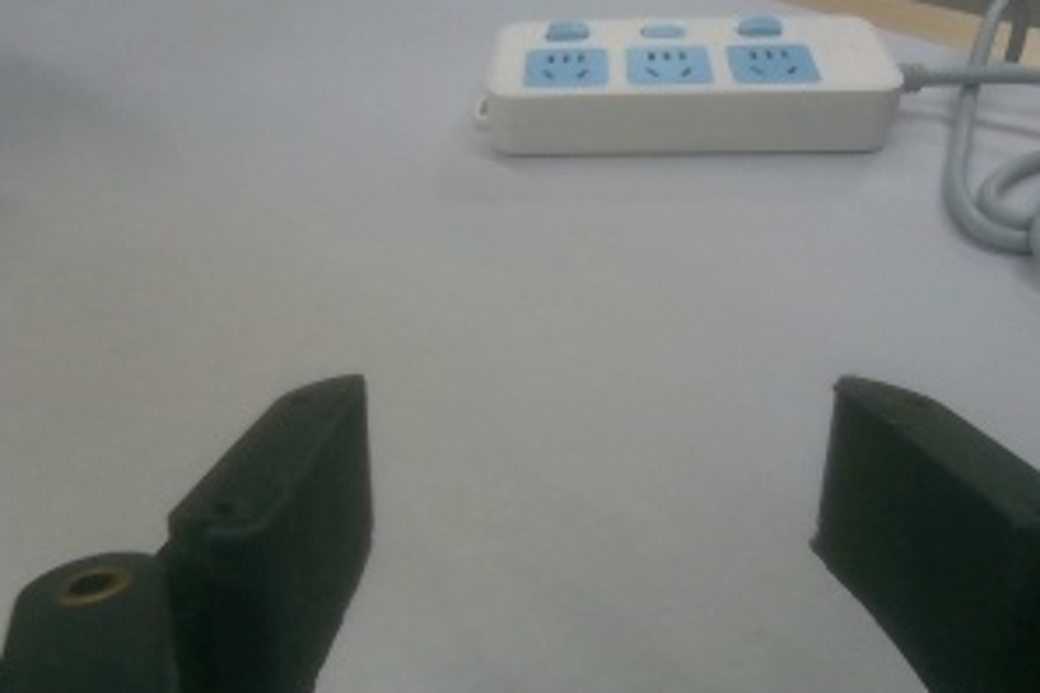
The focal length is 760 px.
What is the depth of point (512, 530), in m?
0.205
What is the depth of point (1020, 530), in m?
0.067
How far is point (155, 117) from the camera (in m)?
0.365
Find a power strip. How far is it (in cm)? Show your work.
Pixel: (761, 85)
Endpoints: (487, 89), (900, 80)
Span in pixels = sqrt((900 - 487)**2 + (89 - 80)**2) = 413 px
Physical span ~ 16.3 cm
Distance = focal length * physical span / span in pixels = 760 * 16.3 / 413 = 30.0 cm
